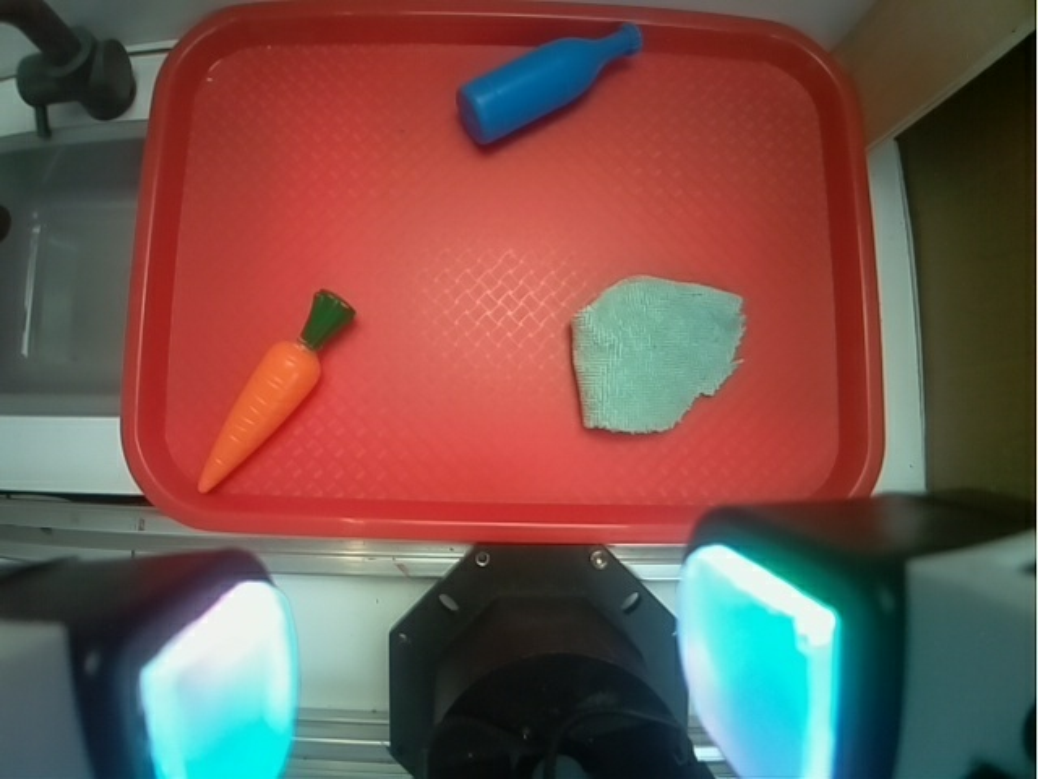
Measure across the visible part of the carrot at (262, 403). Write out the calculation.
Physical span ≈ 12.8 cm
Endpoints: (197, 482), (346, 303)
Apparent span = √((346 - 197)² + (482 - 303)²) = 233 px
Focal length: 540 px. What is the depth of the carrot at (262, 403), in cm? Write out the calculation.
Distance = focal length · physical span / apparent span = 540 · 12.8 / 233 = 29.7 cm
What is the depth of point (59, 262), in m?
0.311
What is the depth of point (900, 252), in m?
0.325
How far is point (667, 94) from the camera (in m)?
0.318
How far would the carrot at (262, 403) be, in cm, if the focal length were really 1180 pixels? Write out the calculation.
Distance = focal length · physical span / apparent span = 1180 · 12.8 / 233 = 64.8 cm
